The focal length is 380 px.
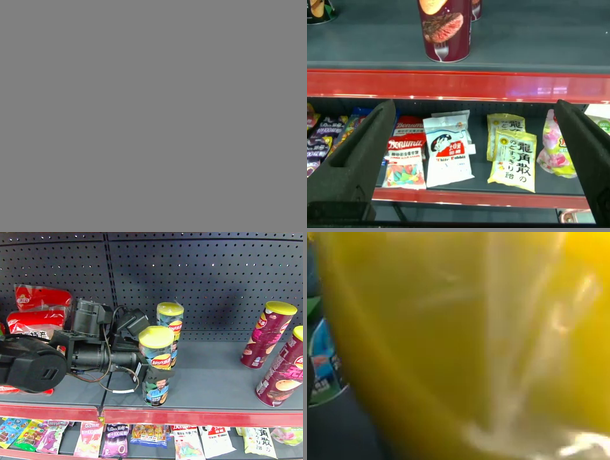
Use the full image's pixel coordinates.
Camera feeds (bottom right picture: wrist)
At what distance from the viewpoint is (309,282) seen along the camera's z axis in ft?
0.535

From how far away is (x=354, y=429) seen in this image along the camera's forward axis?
23.2cm

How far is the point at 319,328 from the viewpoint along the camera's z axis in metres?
0.186

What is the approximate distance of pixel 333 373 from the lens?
8.68 inches

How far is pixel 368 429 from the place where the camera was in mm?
233

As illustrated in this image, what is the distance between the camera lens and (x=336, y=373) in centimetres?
22.4
